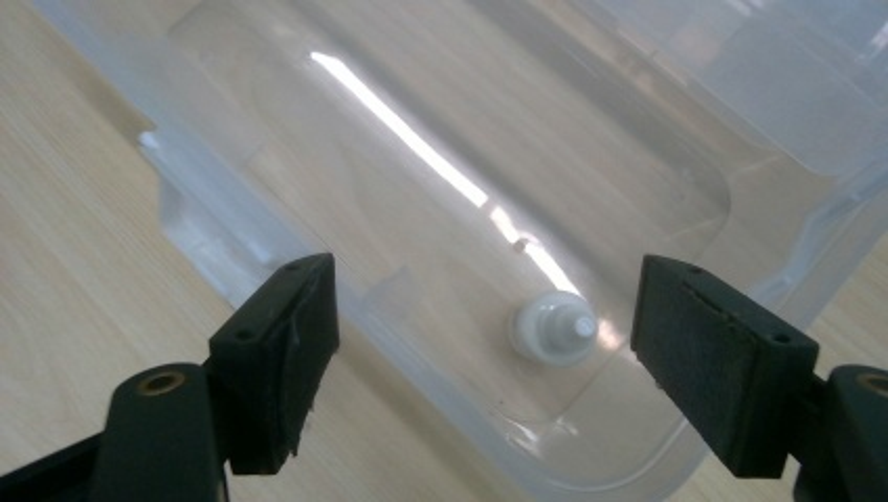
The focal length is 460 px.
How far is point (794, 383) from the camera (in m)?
0.066
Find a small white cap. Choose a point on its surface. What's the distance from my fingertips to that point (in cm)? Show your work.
Where the fingertips would meet: at (479, 277), depth ≈ 11.2 cm
Small white cap: at (556, 321), depth ≈ 22.9 cm
Ahead = object depth - fingertip depth = 22.9 - 11.2 = 11.7 cm
Right of the fingertips ≈ 4.8 cm
Down from the fingertips ≈ 2.9 cm
Total distance = √(ahead² + right² + down²) = √(11.7² + 4.8² + 2.9²) = 13.0 cm
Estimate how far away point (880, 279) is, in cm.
23.5
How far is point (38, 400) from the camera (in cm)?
23.1
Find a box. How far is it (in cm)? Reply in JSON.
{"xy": [491, 145], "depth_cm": 24.9}
